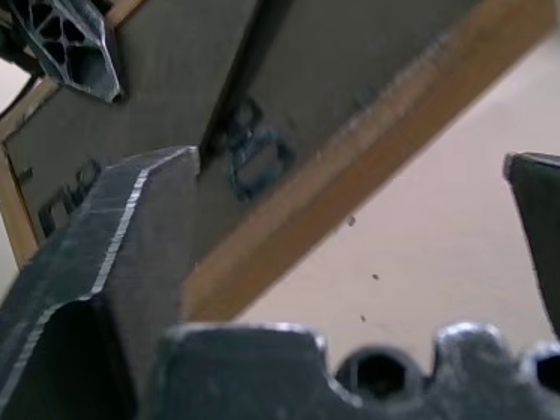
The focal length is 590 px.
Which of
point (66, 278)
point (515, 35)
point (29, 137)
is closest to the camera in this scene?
point (66, 278)

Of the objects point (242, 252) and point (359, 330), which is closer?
point (242, 252)

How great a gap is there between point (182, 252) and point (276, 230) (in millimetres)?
48

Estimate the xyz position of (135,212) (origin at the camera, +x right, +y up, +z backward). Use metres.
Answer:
(-0.018, 0.000, -0.075)

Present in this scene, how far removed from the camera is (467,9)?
13.0 cm

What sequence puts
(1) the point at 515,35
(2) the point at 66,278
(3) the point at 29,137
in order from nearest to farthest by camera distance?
(2) the point at 66,278
(1) the point at 515,35
(3) the point at 29,137

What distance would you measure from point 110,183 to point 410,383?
0.152ft

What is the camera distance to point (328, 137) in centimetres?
14.1

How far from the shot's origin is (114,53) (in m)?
0.199

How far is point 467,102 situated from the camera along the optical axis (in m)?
0.133

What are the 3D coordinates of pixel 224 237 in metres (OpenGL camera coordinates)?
(-0.014, -0.007, -0.150)

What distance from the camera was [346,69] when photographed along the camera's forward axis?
0.145 meters

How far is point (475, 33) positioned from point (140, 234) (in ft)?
0.293

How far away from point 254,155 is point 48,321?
0.313 feet

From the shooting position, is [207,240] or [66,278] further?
[207,240]

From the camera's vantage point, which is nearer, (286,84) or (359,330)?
(286,84)

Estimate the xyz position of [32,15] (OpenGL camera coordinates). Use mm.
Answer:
(-88, 69, -208)

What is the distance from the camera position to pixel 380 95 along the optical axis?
0.136 meters

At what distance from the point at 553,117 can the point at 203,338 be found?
0.799 feet

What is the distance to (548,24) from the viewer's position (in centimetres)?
12.8

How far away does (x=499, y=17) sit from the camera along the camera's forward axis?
0.123 metres

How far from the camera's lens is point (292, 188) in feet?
0.466
